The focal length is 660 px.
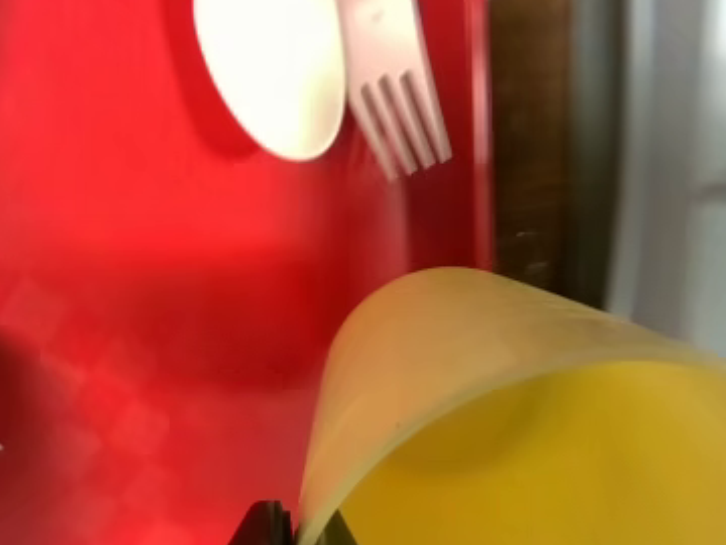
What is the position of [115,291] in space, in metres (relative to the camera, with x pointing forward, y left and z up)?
(0.146, 0.057, -0.004)

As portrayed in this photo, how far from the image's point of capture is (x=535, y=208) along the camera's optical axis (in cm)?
20.2

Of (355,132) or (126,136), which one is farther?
(355,132)

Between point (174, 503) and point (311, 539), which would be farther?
point (174, 503)

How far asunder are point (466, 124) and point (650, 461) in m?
0.089

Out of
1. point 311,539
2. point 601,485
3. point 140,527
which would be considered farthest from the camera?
point 140,527

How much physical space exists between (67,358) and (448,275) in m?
0.093

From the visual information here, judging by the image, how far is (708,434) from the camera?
0.118 meters

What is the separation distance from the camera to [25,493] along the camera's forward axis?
0.474 feet

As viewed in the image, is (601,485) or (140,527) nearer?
(601,485)

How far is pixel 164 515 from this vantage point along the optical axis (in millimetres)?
162

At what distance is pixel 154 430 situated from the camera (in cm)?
15.6

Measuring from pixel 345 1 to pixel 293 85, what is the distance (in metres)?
0.023

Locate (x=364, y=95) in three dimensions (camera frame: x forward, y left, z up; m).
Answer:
(0.158, 0.000, 0.042)

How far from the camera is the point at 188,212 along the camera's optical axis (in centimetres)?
15.0

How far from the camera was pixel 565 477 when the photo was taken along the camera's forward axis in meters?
0.142

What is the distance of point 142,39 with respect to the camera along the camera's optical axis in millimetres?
138

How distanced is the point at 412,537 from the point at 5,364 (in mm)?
97

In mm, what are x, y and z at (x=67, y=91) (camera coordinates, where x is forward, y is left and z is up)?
(133, 62, 38)

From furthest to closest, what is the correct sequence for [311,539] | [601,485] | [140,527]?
[140,527], [601,485], [311,539]

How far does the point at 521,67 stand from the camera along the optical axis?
189 mm

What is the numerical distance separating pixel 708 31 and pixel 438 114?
0.194 feet

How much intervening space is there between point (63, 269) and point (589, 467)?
121mm
